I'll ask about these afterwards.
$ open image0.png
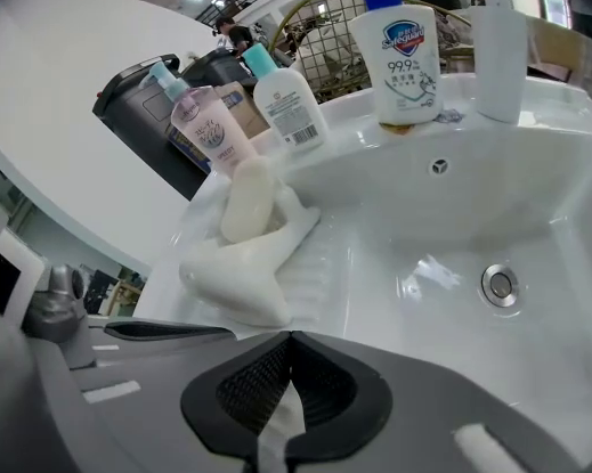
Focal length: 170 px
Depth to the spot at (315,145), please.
Estimated at 0.204 m.
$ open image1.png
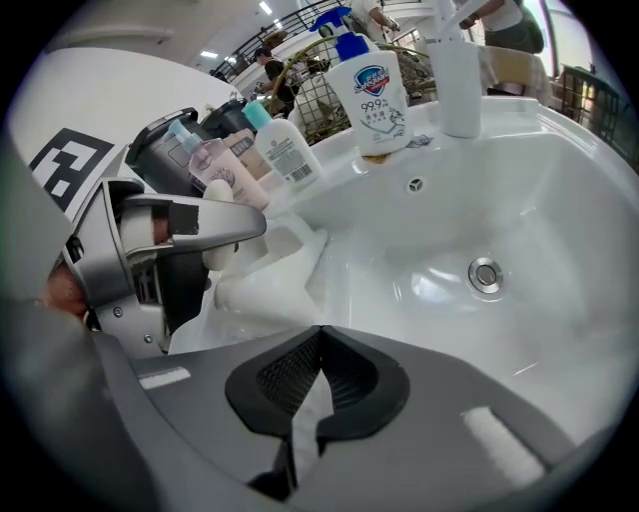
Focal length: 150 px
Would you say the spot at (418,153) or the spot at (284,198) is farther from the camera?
That's the spot at (284,198).
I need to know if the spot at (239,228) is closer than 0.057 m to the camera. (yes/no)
no
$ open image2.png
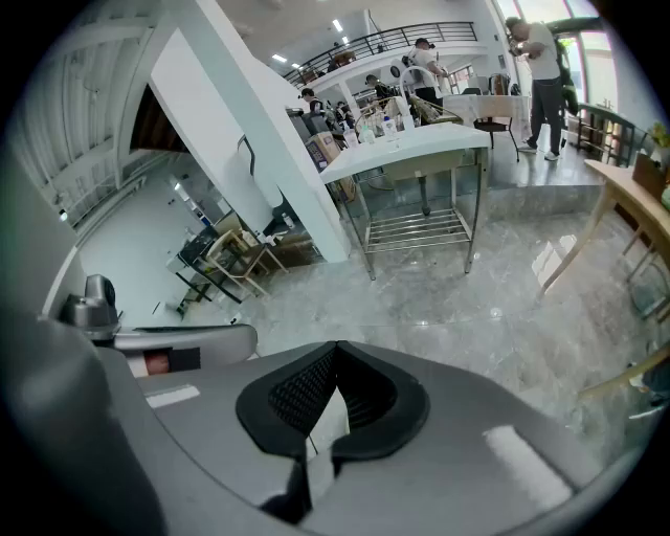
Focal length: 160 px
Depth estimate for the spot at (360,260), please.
About 1.382 m from the camera.
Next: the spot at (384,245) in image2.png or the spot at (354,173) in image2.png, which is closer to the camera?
It looks like the spot at (354,173) in image2.png is nearer.
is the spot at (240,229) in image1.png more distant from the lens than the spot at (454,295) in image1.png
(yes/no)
no
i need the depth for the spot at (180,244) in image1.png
It's roughly 0.069 m from the lens.
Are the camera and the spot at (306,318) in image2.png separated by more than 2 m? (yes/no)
no
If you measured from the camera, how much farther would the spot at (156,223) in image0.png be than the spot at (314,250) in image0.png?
About 0.211 m further away.
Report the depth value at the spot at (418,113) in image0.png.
Looks like 0.136 m.
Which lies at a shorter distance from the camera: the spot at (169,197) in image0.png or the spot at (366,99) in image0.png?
The spot at (366,99) in image0.png is nearer.
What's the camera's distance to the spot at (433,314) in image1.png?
Depth: 0.183 m.
